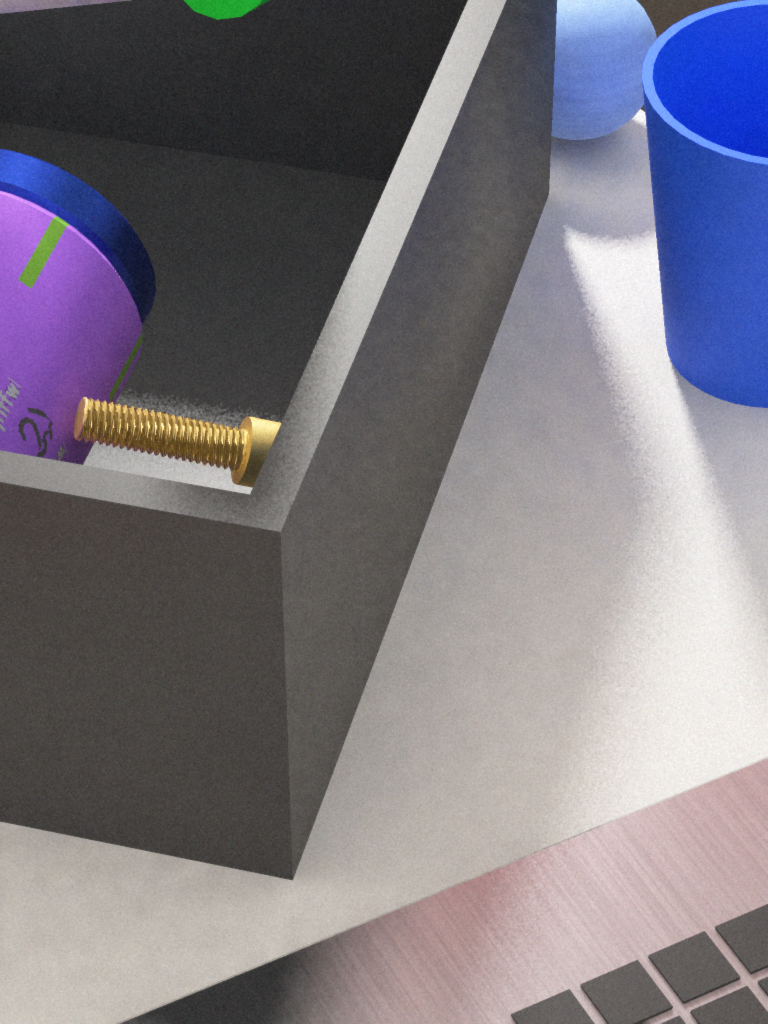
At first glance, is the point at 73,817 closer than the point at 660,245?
Yes

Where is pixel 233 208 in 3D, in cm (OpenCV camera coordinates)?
(-4.8, -9.7, 96.4)

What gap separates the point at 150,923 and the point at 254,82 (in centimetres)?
32.1

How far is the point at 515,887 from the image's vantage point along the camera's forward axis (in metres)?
0.742

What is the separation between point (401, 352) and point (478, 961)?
16.0cm

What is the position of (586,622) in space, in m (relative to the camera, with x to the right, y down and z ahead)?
(0.056, 0.030, 0.828)

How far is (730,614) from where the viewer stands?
2.724 feet

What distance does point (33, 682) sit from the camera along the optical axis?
2.413 feet

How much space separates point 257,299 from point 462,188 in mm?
123

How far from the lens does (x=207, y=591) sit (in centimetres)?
69.8

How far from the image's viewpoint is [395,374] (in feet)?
2.550

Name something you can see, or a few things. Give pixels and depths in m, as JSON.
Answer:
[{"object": "bolt", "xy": [179, 437], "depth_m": 0.798}]

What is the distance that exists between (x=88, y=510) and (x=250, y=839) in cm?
10.9

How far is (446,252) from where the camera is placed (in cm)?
81.7

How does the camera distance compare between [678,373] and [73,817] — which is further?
[678,373]

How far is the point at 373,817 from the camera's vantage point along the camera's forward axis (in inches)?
30.54

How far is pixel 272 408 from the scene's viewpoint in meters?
0.891

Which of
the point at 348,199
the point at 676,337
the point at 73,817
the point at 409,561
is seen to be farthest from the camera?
the point at 348,199
